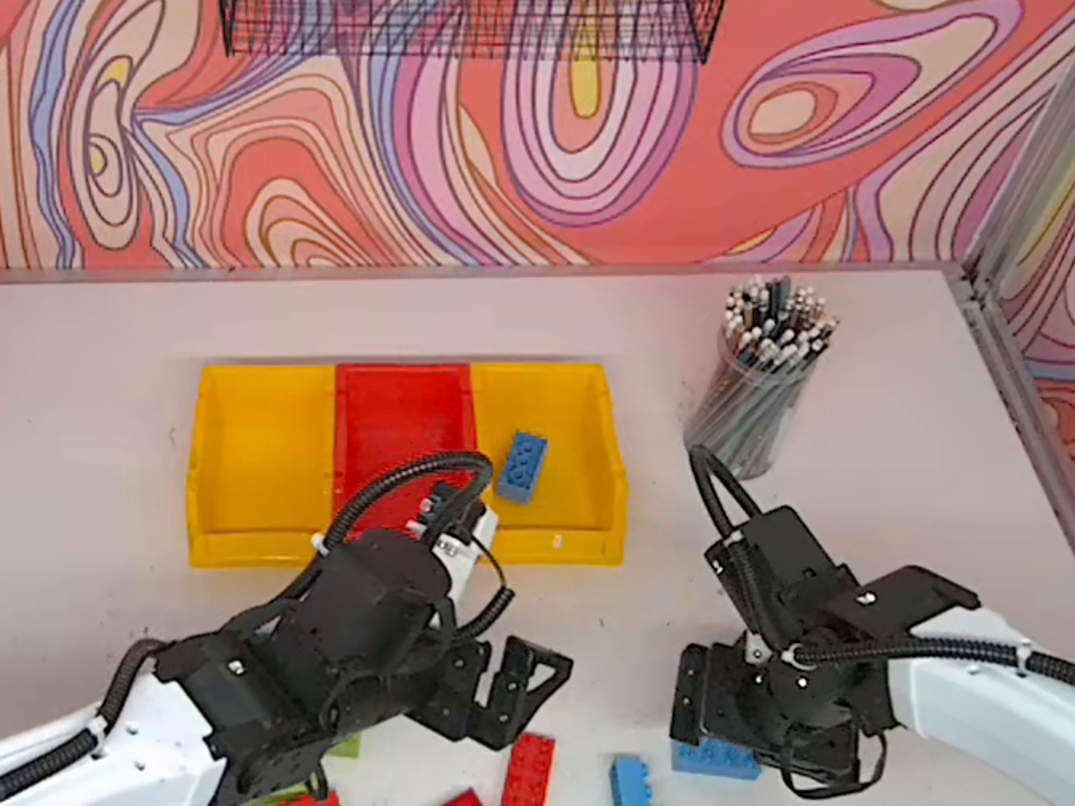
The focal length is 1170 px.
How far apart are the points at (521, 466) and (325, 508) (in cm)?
19.5
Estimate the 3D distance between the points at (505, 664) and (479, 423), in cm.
33.8
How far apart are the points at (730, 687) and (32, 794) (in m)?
0.49
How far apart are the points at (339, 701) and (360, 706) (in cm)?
2.1
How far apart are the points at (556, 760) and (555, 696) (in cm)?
15.8
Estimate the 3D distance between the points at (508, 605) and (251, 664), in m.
0.16
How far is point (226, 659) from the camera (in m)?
0.60
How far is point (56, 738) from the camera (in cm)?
51.8
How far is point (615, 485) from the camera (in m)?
0.98
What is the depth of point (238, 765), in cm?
56.9
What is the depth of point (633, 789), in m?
0.86
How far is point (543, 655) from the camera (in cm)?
77.1
